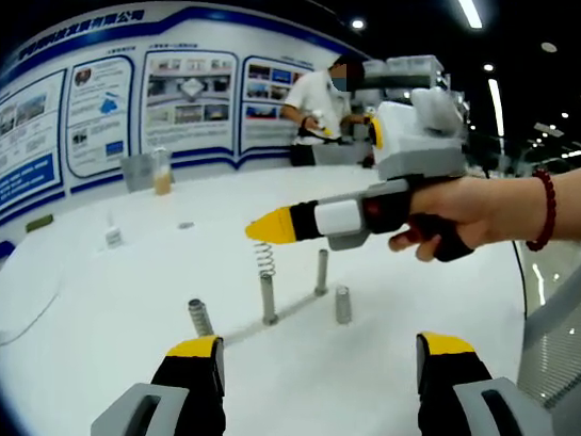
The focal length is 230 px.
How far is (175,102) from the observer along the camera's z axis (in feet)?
5.601

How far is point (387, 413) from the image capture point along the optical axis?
0.371 ft

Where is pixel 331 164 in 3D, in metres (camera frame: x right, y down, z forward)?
(0.283, -0.382, 1.564)

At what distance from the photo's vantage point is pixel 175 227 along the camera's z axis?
1.513 feet

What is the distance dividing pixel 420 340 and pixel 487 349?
178 millimetres

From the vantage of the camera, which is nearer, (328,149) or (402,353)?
(402,353)

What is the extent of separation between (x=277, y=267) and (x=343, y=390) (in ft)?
0.677

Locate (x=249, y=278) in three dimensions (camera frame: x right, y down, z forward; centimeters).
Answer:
(-5.6, 8.2, 29.7)

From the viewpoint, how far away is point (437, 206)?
138 mm

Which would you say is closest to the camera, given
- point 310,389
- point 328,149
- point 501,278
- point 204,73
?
point 310,389

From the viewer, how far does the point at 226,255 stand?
35.5cm

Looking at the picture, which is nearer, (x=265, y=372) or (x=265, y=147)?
(x=265, y=372)

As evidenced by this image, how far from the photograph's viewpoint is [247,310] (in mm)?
239

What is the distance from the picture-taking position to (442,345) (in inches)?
2.90

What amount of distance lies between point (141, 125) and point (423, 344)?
2.255m

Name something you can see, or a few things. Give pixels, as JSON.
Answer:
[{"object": "spring", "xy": [264, 258]}]

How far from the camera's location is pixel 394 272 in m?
0.306

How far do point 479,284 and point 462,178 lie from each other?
0.244 metres
